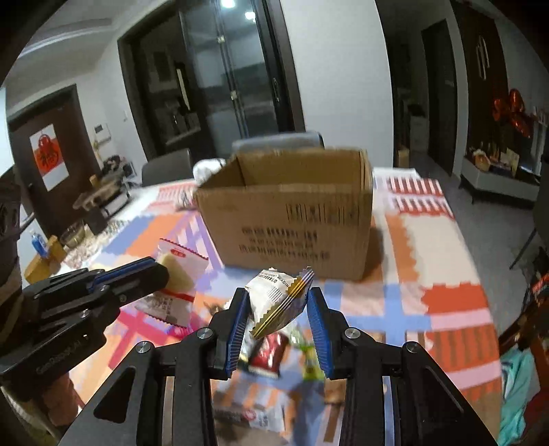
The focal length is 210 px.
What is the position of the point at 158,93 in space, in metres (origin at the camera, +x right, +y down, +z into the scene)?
(-1.519, -1.816, 1.903)

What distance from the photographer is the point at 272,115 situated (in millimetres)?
1373

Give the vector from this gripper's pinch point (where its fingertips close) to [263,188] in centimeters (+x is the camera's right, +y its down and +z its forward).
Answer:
(-1.7, -9.0, 10.7)

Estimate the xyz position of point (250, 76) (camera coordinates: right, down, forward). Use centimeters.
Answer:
(-19.4, -115.4, 120.2)

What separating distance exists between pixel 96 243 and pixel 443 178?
10.321 ft

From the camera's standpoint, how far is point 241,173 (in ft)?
1.302

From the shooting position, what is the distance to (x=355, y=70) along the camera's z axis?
93.2 cm

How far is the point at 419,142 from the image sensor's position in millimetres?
2623

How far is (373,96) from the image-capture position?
1012 mm

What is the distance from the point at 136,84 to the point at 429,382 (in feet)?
8.064

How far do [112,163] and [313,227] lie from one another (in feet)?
7.904

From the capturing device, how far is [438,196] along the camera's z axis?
1.408ft

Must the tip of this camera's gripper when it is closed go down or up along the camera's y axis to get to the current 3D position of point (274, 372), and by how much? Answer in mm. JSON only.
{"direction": "down", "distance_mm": 117}

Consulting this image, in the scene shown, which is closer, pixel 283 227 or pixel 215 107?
pixel 283 227

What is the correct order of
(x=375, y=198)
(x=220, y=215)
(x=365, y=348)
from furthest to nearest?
(x=375, y=198), (x=220, y=215), (x=365, y=348)

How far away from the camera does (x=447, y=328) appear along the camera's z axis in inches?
7.53

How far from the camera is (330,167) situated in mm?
335

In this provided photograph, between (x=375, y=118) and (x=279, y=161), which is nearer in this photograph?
(x=279, y=161)

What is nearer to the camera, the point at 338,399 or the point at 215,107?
the point at 338,399

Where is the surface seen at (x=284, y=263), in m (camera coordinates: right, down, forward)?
(0.010, 0.039, 0.309)

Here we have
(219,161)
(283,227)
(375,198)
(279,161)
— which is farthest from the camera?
(219,161)

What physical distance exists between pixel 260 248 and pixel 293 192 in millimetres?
110

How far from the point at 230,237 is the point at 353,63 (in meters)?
1.323

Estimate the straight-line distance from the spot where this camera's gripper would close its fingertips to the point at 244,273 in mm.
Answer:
227

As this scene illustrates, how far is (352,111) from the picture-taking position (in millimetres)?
1122

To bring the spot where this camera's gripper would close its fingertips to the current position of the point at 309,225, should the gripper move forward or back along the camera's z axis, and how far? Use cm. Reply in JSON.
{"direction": "forward", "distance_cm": 11.7}

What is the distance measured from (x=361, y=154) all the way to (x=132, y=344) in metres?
0.483
